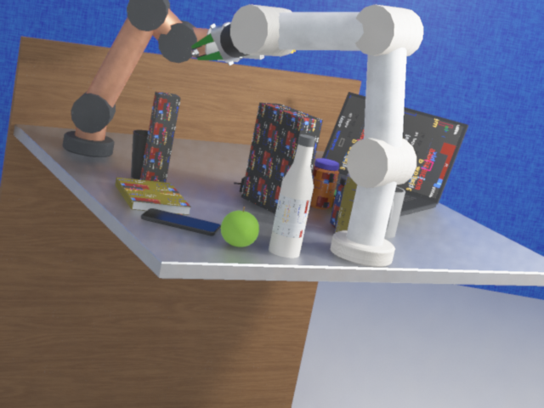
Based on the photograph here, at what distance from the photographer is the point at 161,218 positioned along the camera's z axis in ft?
6.955

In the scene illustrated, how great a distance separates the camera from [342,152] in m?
2.883

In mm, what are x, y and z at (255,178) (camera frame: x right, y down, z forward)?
(-37, -56, 2402)

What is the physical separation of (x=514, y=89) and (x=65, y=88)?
8.877 feet

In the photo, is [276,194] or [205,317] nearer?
[276,194]

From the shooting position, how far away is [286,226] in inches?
80.28

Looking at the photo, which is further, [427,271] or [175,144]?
[175,144]

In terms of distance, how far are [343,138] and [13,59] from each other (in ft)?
7.771

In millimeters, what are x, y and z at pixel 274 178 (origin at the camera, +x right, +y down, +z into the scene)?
(5, -56, 2355)

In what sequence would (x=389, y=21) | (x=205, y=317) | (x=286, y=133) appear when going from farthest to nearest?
(x=205, y=317), (x=286, y=133), (x=389, y=21)

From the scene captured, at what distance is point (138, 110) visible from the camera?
2.868 m

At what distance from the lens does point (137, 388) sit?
123.21 inches

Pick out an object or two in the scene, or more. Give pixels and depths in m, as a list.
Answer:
- phone (181, 221): 2.124 m
- box (160, 137): 2.338 m

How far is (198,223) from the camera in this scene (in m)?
2.135

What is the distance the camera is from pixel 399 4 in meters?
4.792

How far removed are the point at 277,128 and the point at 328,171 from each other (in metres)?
0.183

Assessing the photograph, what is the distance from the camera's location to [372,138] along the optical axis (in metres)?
2.068

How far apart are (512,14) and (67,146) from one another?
284.7 cm
